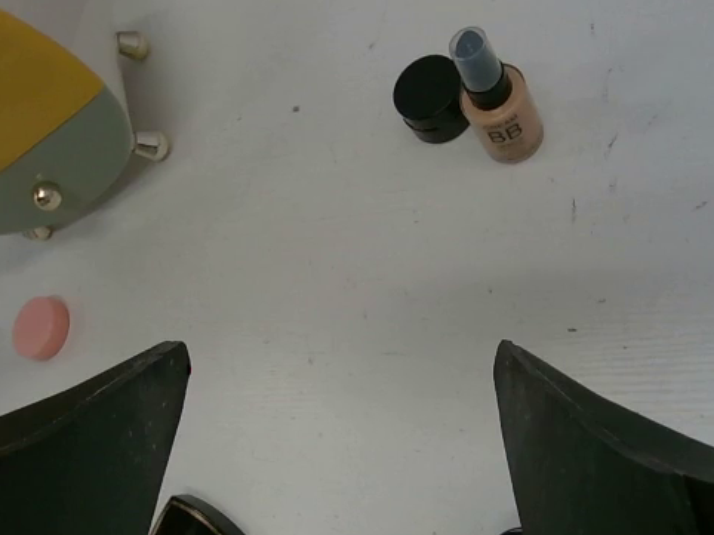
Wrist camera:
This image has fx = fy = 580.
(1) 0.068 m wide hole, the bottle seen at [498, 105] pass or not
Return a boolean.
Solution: true
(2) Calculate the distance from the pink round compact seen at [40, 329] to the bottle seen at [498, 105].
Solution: 0.422 m
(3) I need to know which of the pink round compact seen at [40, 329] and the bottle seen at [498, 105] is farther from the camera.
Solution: the pink round compact
